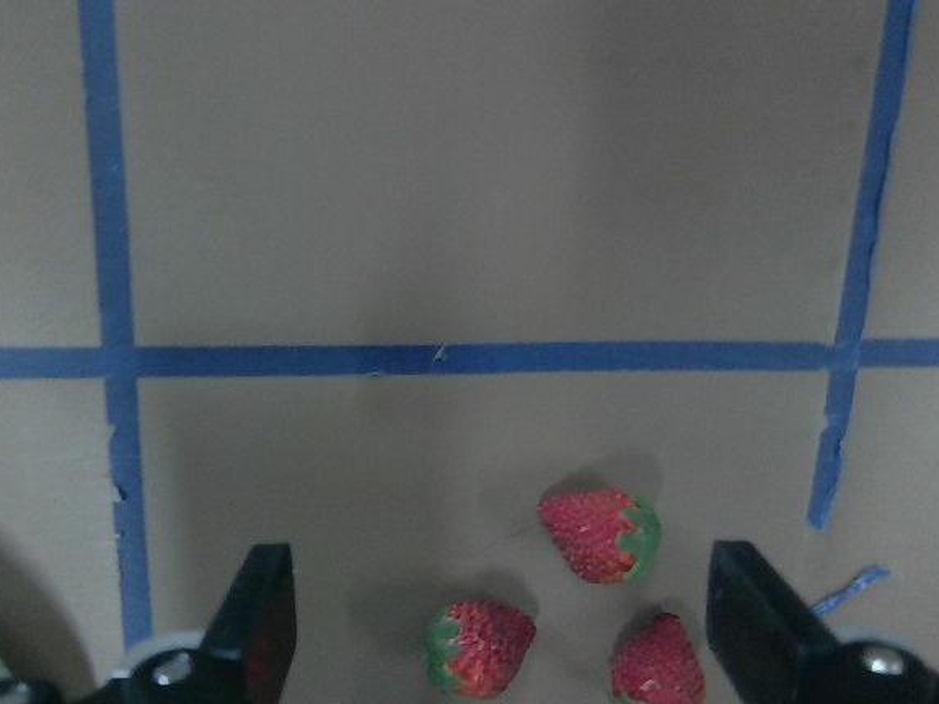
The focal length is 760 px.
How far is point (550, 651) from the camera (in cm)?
27.5
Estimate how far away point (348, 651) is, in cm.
26.7
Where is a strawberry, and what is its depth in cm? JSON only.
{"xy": [476, 642], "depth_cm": 24.3}
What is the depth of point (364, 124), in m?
0.224
